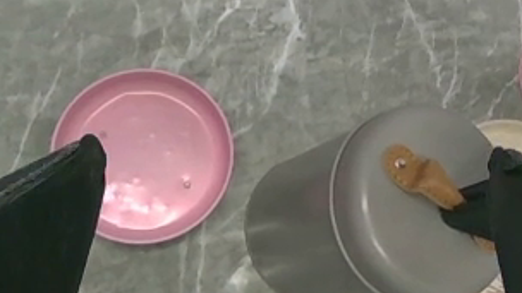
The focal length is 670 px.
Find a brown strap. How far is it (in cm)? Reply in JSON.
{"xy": [416, 173], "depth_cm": 33.8}
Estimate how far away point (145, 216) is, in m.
0.431
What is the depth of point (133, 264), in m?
0.429
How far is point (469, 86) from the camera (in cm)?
59.1
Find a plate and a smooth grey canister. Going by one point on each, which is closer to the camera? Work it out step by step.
Plate: pixel (160, 127), depth ≈ 45.1 cm
Smooth grey canister: pixel (335, 237), depth ≈ 34.8 cm
Compare the depths: 34.8 < 45.1
Closer: smooth grey canister
